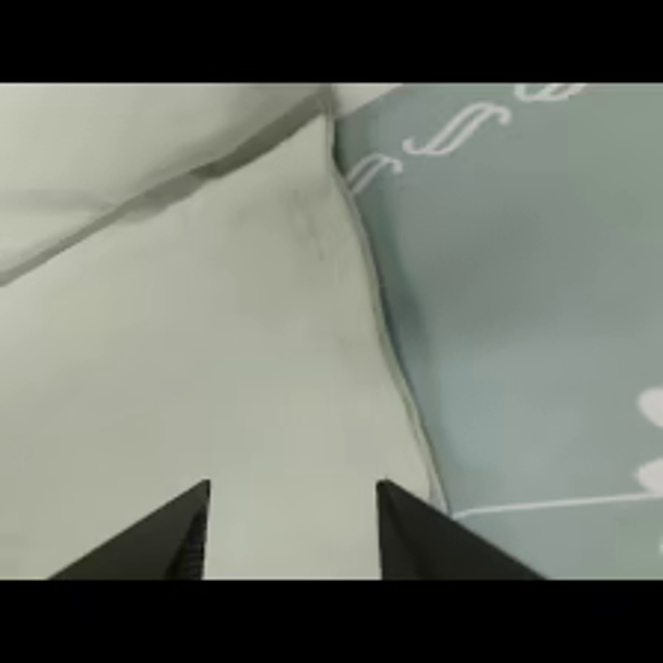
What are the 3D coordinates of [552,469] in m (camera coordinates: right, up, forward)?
(0.086, -0.033, 0.221)

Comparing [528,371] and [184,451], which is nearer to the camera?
[528,371]

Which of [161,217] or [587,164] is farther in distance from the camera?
[161,217]

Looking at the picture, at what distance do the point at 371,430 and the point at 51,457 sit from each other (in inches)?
8.27

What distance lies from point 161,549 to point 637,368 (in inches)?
5.71

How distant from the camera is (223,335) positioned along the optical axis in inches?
11.26

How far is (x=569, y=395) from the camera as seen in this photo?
0.212 m

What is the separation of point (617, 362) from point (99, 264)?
226mm

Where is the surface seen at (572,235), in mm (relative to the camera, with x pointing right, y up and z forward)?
(83, 39, 199)

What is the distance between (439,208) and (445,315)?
0.116 feet

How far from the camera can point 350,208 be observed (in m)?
0.236

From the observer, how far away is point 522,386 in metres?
0.220

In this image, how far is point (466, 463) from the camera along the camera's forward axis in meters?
0.239

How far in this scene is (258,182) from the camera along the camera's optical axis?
253 mm

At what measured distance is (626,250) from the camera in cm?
19.2

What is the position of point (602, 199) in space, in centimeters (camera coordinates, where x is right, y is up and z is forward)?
(8.9, 4.8, 19.2)

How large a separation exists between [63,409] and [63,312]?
0.183ft

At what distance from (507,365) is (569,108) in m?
0.078

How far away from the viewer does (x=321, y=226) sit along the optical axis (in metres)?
0.243

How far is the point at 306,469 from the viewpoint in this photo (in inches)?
10.91
